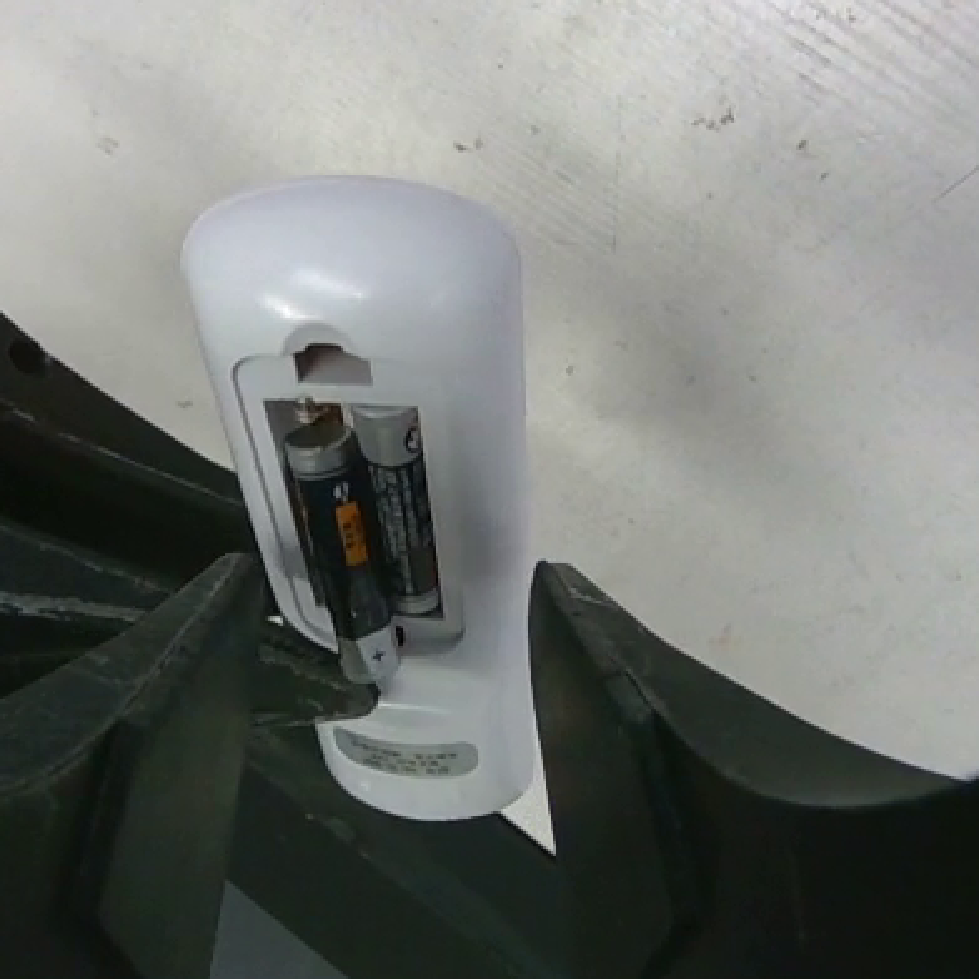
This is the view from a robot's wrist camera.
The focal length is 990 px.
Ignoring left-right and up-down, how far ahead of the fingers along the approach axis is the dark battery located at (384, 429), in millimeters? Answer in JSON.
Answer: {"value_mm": 5}
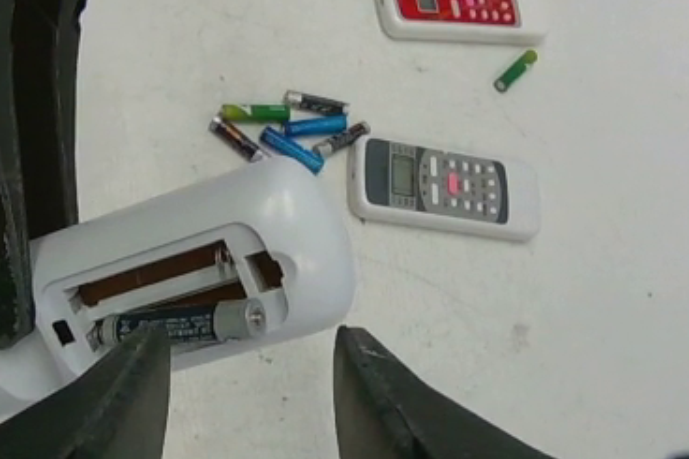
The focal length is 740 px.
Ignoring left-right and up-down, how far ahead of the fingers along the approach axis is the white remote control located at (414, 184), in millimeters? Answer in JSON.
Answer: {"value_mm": 252}
